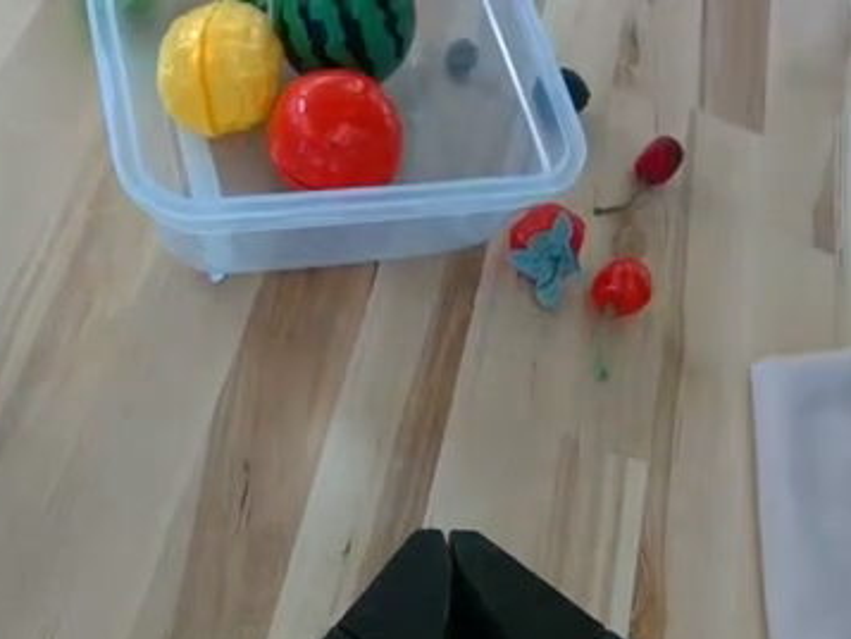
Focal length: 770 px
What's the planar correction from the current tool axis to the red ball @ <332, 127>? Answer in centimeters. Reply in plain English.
Move 3 cm left and 7 cm up.

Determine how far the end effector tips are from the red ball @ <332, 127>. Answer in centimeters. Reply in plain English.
I estimate 24 cm.

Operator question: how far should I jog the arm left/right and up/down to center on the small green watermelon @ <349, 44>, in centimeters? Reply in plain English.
You'd go 3 cm left and 10 cm up.

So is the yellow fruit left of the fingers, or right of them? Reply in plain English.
Left, judging by the image.

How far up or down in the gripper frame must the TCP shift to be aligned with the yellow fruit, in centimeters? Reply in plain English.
Should be 9 cm up.

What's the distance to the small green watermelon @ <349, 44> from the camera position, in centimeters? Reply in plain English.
I'd estimate 31 cm.

